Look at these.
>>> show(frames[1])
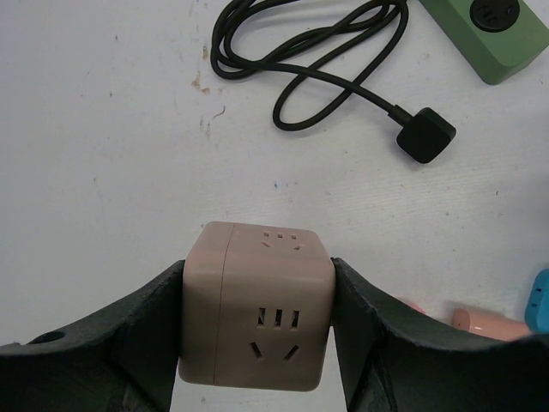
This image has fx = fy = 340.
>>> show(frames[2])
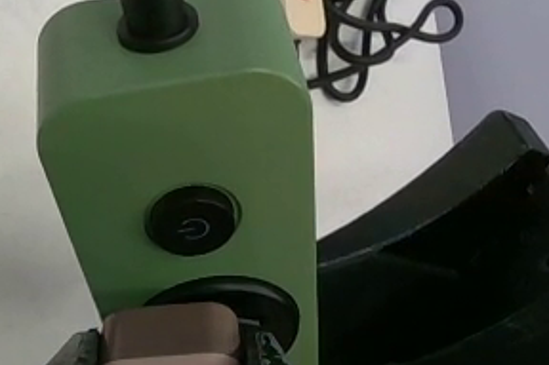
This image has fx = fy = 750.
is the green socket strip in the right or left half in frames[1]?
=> right
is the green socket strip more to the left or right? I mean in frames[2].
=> left
